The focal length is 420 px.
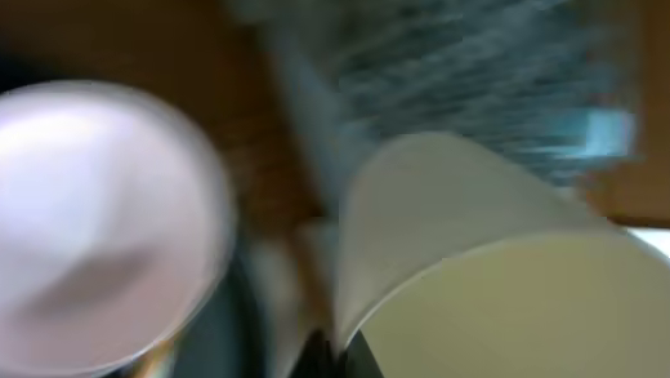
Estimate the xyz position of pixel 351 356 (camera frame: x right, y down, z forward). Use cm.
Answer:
(0.3, 3.1, 7.6)

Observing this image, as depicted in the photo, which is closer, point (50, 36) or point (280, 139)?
point (50, 36)

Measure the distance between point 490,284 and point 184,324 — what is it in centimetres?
19.4

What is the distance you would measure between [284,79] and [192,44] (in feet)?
0.23

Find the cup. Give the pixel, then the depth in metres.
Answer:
(519, 306), 0.131 metres

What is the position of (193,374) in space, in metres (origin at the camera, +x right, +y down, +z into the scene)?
(-0.089, 0.117, 0.260)

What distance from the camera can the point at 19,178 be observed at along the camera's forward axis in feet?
0.63

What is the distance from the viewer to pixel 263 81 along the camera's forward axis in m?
0.30

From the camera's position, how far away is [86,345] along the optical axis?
186 mm

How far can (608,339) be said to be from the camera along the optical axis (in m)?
0.12

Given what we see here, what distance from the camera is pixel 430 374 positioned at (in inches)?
4.97

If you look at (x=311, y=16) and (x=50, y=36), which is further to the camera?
(x=311, y=16)

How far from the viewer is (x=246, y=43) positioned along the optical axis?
11.38 inches

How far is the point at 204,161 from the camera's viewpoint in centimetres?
26.7

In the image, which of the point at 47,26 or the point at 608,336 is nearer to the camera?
the point at 608,336

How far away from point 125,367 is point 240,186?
12.6cm

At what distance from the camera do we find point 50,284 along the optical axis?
0.660ft

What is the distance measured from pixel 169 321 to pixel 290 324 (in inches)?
5.36
